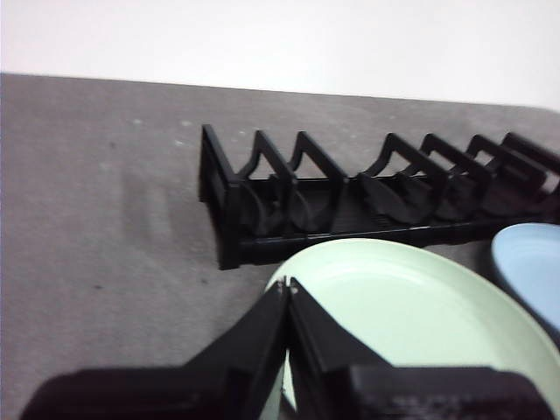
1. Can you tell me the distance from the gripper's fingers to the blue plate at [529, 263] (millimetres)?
about 367 mm
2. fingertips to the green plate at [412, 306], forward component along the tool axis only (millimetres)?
about 158 mm
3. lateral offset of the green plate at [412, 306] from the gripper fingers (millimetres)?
101 mm right
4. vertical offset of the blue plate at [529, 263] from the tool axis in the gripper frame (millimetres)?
120 mm down
